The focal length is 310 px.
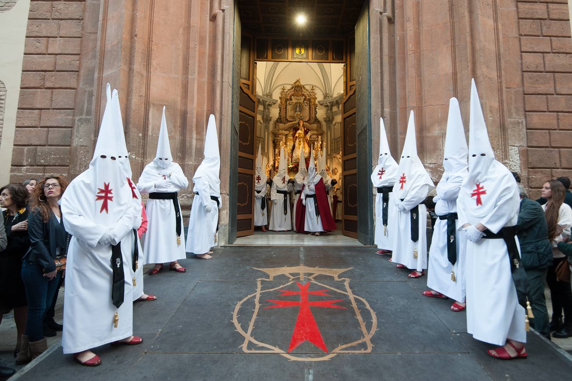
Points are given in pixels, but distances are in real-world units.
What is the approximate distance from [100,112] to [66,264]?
451 centimetres

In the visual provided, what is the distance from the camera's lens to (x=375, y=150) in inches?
268

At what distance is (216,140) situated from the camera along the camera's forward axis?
18.8 ft

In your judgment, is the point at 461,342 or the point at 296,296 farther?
the point at 296,296

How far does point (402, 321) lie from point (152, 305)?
2655mm

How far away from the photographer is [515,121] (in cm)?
622

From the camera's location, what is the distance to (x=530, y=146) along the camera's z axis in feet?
20.4

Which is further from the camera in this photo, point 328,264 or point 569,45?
point 569,45

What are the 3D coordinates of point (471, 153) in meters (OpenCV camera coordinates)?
(1.59, -0.32, 2.66)

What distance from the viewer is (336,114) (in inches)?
779

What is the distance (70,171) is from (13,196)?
384 centimetres

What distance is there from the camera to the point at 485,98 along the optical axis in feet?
19.6

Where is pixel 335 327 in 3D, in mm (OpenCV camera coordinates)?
(467, 1291, 2904)

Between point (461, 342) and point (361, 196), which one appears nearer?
point (461, 342)

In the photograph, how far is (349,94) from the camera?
860cm

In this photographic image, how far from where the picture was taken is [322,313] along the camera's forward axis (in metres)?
3.20

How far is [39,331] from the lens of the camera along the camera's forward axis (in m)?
2.76

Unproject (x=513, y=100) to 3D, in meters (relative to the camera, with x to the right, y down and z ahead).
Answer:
(4.61, -1.82, 6.27)

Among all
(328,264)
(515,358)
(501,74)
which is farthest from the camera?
(501,74)

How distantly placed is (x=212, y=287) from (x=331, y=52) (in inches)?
338

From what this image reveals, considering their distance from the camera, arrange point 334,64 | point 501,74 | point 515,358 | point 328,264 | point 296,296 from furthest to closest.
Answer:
1. point 334,64
2. point 501,74
3. point 328,264
4. point 296,296
5. point 515,358

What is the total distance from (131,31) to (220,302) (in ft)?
19.1

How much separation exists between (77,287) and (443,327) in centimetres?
320
